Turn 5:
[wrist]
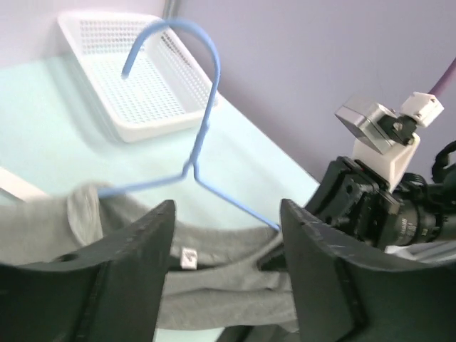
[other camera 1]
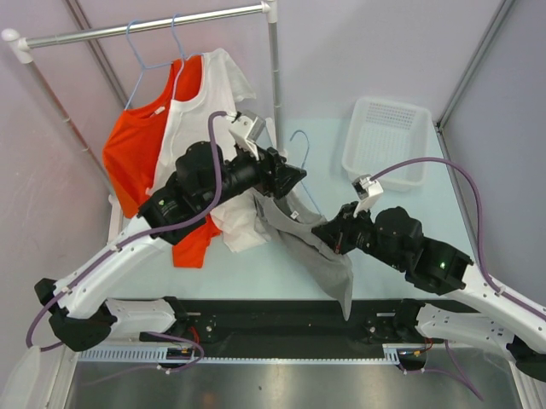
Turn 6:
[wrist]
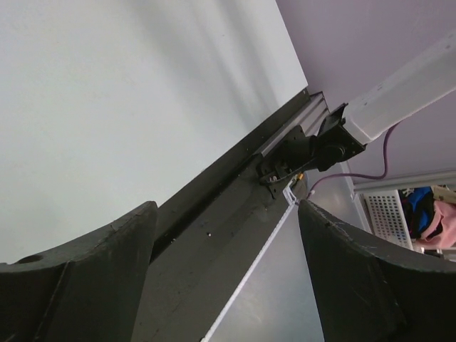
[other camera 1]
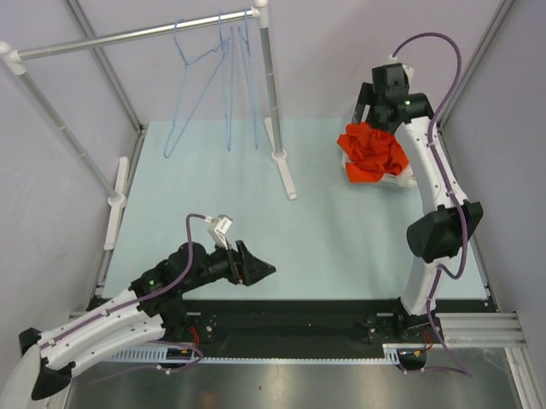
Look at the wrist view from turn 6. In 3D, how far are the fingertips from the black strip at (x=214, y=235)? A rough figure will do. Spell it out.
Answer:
Nine inches.
